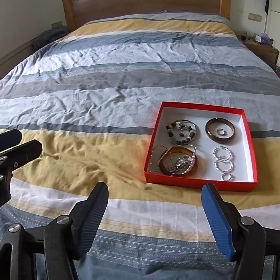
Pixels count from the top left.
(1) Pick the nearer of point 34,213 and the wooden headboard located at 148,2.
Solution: When point 34,213 and the wooden headboard located at 148,2 are compared by distance to the camera, the closer is point 34,213.
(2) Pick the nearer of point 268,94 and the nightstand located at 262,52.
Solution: When point 268,94 and the nightstand located at 262,52 are compared by distance to the camera, the closer is point 268,94.
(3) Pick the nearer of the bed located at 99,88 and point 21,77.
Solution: When the bed located at 99,88 and point 21,77 are compared by distance to the camera, the closer is the bed located at 99,88.
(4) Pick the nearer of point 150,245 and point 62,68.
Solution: When point 150,245 and point 62,68 are compared by distance to the camera, the closer is point 150,245.
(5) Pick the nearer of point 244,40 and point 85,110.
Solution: When point 244,40 and point 85,110 are compared by distance to the camera, the closer is point 85,110.
